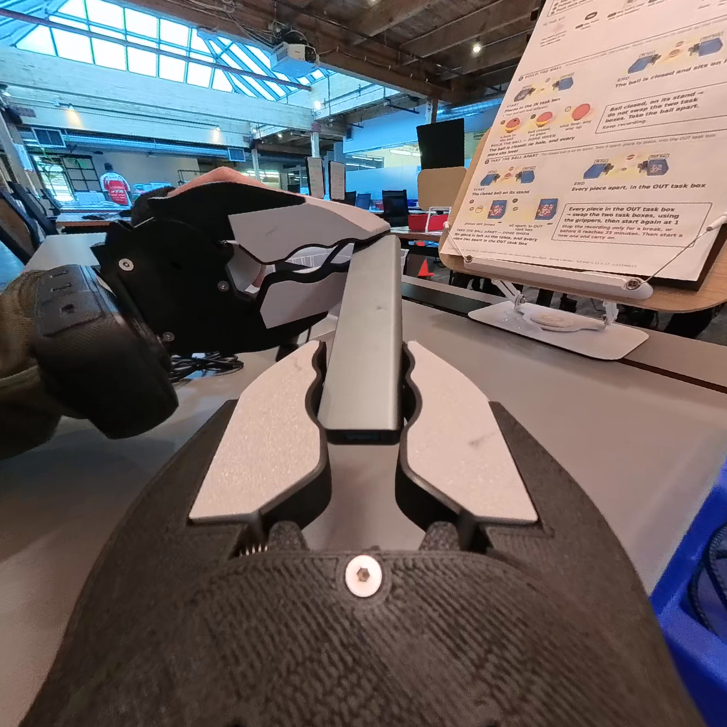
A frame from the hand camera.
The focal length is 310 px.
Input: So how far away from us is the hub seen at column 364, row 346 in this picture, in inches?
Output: 4.7 in
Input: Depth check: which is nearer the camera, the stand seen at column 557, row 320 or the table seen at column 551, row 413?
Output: the table
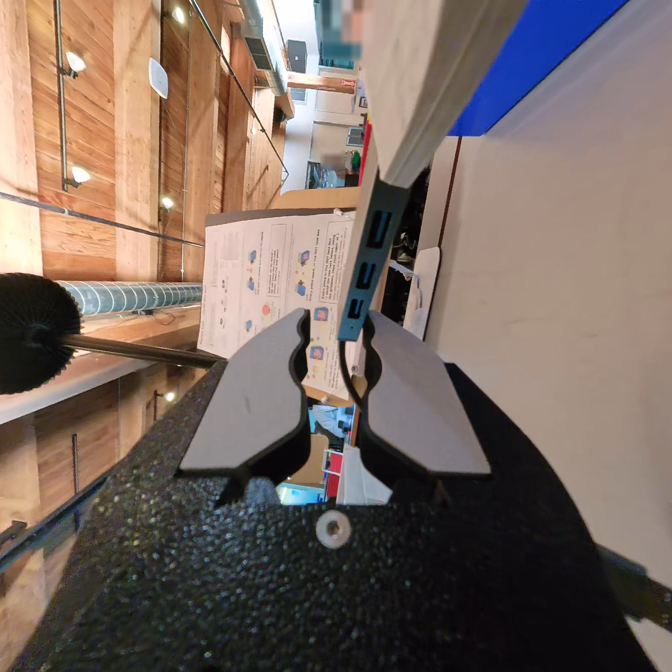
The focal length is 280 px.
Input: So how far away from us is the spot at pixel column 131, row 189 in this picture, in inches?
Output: 118.2 in
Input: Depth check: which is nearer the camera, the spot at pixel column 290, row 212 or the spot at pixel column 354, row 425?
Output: the spot at pixel column 290, row 212
